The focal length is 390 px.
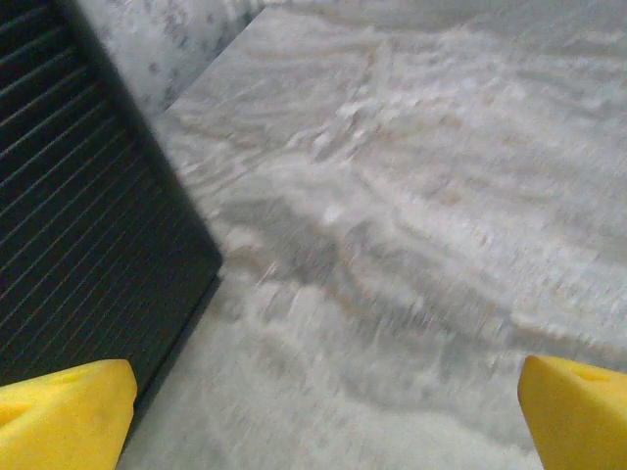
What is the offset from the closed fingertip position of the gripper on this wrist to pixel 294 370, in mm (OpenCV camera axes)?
(-11, 22, 70)

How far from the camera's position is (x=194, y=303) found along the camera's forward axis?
6.63 inches

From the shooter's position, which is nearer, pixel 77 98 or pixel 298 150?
pixel 77 98

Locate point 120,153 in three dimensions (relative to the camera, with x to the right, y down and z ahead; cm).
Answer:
(-6.2, -2.6, 12.0)

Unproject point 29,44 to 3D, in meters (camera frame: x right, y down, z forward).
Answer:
(-0.069, -0.046, 0.091)

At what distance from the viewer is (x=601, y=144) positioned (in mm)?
219

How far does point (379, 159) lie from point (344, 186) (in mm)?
32

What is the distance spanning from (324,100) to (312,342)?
0.200 meters

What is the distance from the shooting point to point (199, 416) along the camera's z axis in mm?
156

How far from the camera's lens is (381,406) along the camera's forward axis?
0.147 m

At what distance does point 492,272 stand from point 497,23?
27.0 cm

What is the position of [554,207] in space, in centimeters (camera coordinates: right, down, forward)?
(12.2, -1.5, 19.6)

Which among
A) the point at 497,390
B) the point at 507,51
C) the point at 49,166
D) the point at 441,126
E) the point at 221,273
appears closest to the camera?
the point at 49,166

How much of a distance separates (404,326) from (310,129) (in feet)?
0.542

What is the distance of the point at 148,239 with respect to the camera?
138 mm

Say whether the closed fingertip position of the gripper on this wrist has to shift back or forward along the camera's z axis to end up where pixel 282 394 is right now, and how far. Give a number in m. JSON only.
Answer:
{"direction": "forward", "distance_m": 0.064}

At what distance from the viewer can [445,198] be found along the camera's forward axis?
0.212 meters

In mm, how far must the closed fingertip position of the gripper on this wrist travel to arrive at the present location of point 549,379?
49

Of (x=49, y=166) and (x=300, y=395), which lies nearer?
(x=49, y=166)

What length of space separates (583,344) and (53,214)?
0.188m

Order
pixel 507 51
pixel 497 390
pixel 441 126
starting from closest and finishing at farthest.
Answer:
1. pixel 497 390
2. pixel 441 126
3. pixel 507 51

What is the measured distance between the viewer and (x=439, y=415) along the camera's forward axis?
142 mm

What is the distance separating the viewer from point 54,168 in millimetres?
101

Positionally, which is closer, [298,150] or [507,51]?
[298,150]

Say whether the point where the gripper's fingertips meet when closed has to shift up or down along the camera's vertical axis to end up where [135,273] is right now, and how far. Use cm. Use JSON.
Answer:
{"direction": "up", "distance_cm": 2.2}

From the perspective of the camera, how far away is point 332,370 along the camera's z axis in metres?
0.160

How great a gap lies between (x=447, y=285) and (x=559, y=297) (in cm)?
4.6
